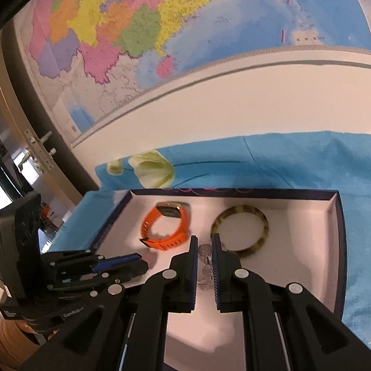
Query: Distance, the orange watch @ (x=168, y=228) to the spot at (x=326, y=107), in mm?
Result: I get 254 mm.
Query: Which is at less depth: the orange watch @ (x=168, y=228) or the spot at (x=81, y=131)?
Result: That's the orange watch @ (x=168, y=228).
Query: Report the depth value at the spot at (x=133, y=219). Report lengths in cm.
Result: 26.9 cm, roughly.
